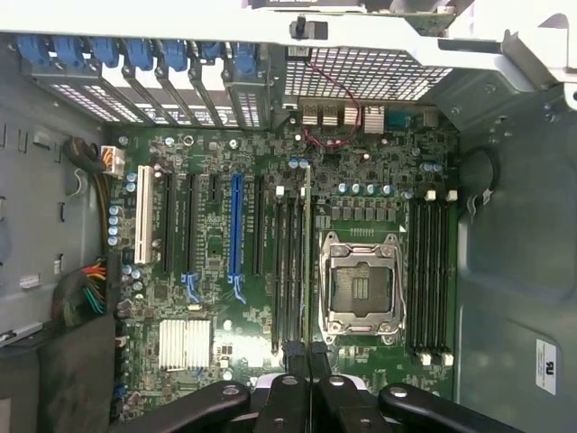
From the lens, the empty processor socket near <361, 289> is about 32.5 cm away.
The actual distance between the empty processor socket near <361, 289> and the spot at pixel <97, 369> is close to 22.6 cm.
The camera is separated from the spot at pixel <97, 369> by 26.9 cm.
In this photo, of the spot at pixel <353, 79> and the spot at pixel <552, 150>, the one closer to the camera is the spot at pixel <552, 150>.
